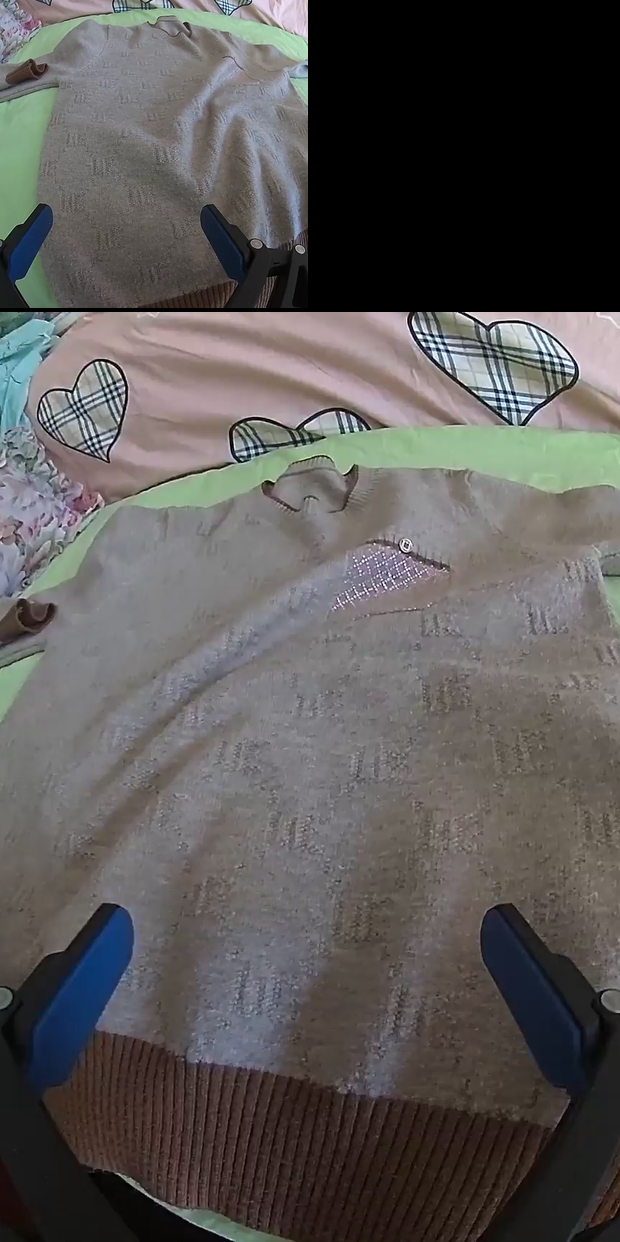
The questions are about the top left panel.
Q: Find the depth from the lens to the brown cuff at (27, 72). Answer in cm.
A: 24.4 cm
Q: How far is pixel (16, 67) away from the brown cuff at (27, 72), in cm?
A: 9.1 cm
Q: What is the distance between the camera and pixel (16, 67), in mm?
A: 277 mm
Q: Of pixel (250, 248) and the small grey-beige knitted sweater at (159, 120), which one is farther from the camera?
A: the small grey-beige knitted sweater at (159, 120)
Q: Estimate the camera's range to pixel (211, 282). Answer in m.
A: 0.119 m
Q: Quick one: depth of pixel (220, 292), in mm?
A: 115 mm
